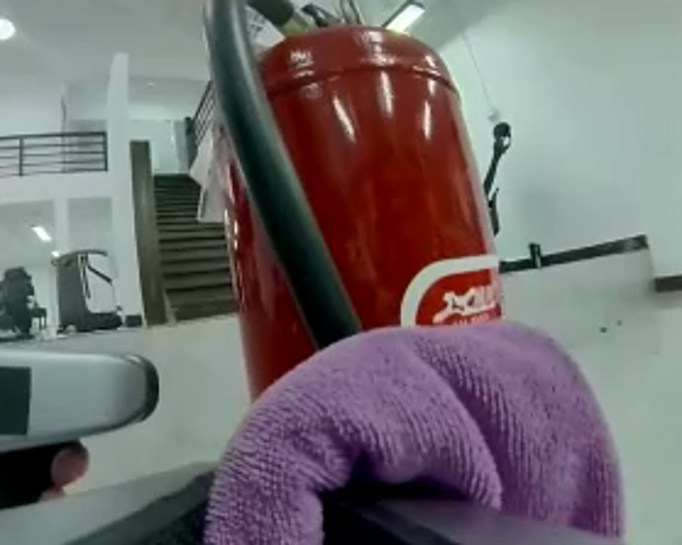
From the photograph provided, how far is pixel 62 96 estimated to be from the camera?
5332 millimetres

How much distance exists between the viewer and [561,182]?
2514 mm

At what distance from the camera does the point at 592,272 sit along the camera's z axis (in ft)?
4.558

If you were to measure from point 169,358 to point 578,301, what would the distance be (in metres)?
1.364

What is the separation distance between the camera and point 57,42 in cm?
483.7

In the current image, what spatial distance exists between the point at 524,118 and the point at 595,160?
64.1 cm

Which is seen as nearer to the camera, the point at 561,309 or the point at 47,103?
the point at 561,309

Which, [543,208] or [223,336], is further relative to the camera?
[543,208]

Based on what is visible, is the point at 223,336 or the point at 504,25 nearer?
the point at 223,336

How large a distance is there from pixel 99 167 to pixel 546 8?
6.632m

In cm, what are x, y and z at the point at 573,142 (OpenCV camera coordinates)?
(165.5, -90.4, 239.6)

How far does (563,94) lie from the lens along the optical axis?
2385 millimetres

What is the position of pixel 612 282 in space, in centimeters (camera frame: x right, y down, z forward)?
(121.4, 3.5, 150.5)

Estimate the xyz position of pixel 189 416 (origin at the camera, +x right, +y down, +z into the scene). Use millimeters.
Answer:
(-240, 235, 537)

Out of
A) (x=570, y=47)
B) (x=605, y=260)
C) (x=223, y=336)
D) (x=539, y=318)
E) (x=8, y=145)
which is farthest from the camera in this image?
(x=8, y=145)

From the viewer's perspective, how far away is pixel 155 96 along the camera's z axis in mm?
6630

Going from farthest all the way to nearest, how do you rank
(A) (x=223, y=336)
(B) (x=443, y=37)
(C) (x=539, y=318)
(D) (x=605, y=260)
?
(B) (x=443, y=37) → (D) (x=605, y=260) → (C) (x=539, y=318) → (A) (x=223, y=336)

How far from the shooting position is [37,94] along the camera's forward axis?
16.451 ft

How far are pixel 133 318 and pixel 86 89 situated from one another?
21.271 feet

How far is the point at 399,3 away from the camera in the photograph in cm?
300.9

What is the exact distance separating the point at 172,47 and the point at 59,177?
349.2 cm

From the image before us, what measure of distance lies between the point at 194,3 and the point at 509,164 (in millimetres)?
6410

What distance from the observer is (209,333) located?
571 mm
